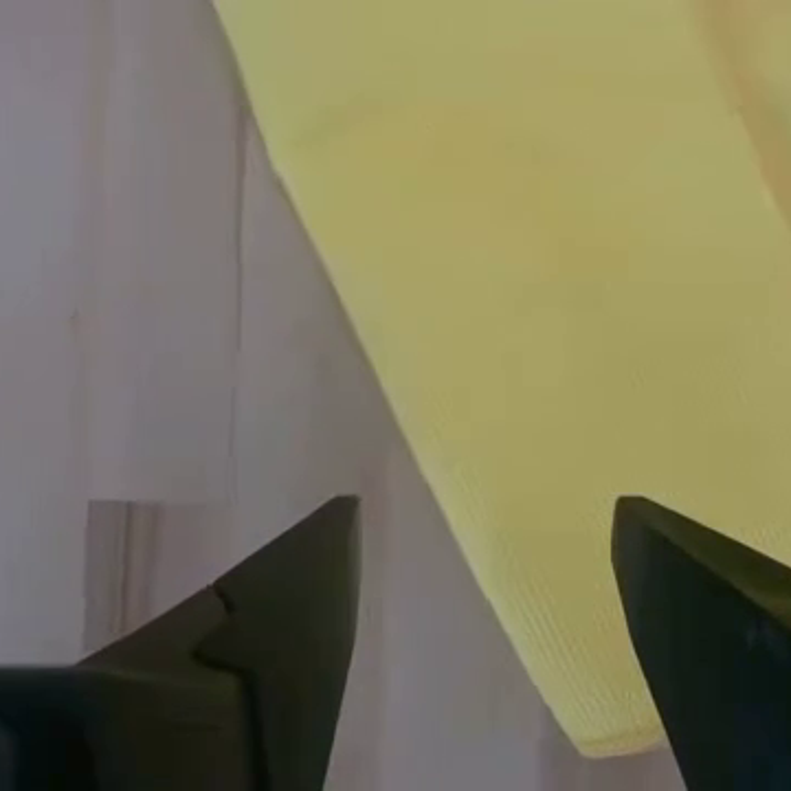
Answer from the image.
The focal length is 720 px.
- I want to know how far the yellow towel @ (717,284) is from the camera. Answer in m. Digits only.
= 0.184
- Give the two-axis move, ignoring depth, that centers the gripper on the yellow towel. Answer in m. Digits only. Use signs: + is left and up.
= [-0.066, +0.019]
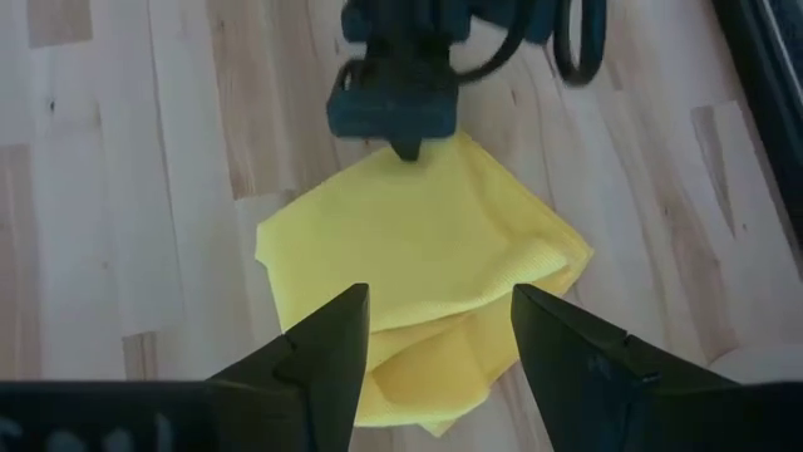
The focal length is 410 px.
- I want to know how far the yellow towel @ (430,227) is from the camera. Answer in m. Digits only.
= 0.272
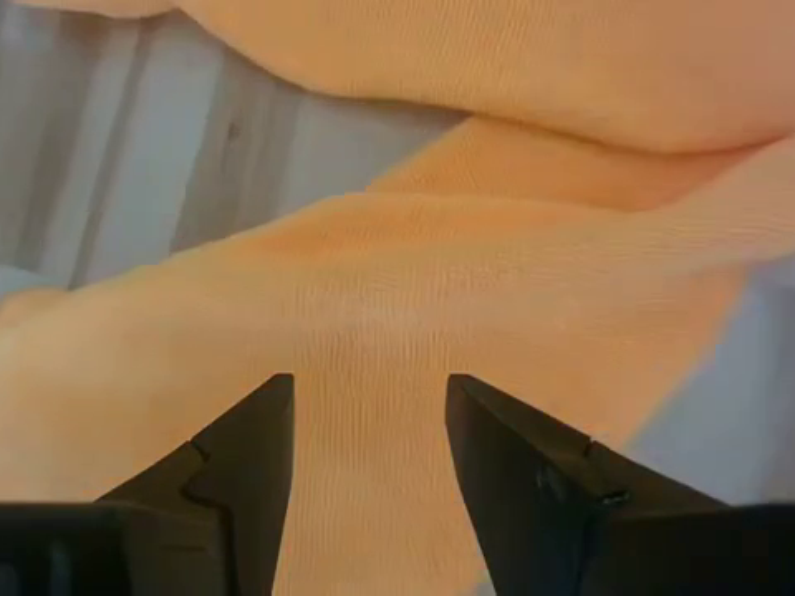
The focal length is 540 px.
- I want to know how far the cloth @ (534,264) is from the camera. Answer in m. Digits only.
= 0.150
